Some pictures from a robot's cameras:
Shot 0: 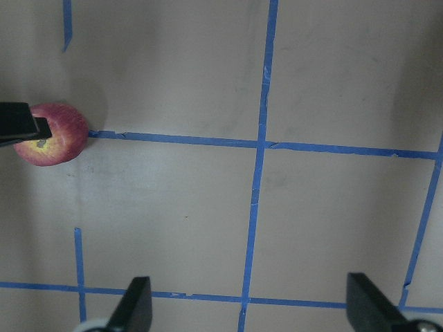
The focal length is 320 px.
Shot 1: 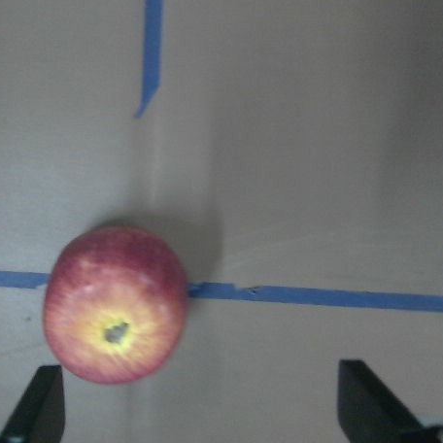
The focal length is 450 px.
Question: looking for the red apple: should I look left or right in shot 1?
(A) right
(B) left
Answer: B

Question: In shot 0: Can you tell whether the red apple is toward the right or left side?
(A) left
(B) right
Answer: A

